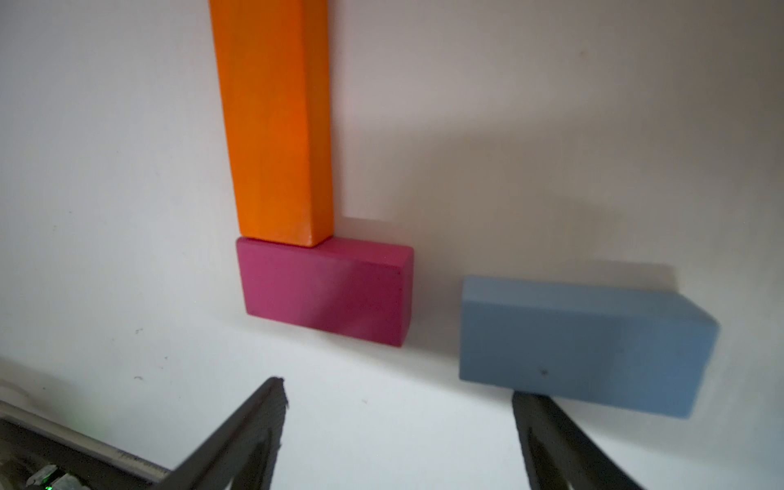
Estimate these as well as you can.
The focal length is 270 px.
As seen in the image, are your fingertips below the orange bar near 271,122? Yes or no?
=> yes
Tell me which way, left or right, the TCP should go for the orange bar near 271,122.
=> left
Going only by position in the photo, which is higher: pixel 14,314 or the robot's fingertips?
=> pixel 14,314
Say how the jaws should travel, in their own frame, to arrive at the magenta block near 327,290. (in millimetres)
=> left: 23, up: 33, forward: 13
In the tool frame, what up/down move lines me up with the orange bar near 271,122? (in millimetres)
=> up: 81
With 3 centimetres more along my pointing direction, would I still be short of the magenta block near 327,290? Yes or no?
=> no
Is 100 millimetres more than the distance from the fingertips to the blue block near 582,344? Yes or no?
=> yes
